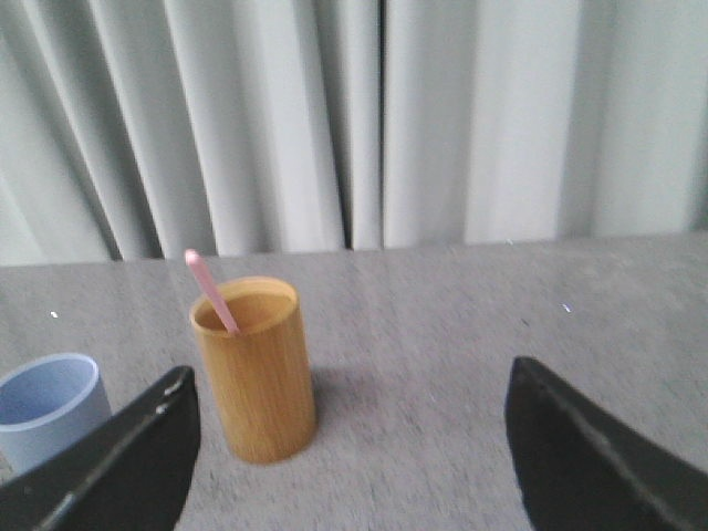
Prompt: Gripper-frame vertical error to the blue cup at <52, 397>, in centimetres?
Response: 18.8 centimetres down.

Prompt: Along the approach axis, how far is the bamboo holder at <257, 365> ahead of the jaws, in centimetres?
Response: About 25.0 centimetres.

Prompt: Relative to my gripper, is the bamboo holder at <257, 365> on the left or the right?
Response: Left.

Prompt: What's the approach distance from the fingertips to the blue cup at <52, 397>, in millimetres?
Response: About 266 millimetres.

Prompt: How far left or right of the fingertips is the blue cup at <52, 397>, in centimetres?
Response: 24.0 centimetres to the left.

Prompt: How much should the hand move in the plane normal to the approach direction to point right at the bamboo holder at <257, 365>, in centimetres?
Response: 7.4 centimetres to the left, then 14.9 centimetres down.

